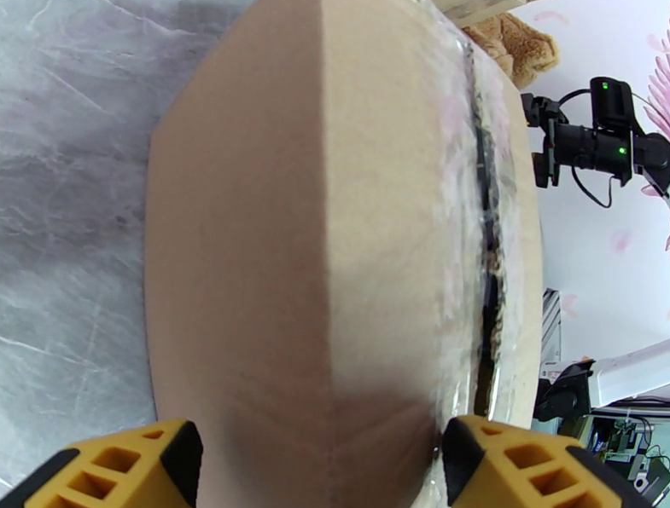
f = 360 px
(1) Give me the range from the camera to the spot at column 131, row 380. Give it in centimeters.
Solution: 17.5 cm.
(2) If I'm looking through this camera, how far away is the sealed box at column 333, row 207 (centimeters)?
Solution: The sealed box at column 333, row 207 sits about 6.7 cm away.
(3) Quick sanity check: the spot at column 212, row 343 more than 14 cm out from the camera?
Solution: no
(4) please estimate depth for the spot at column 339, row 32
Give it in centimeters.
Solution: Approximately 7.2 cm.
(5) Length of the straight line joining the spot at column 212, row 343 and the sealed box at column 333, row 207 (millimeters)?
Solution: I get 63 mm.
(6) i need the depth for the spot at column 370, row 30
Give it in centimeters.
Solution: It's 7.9 cm away.
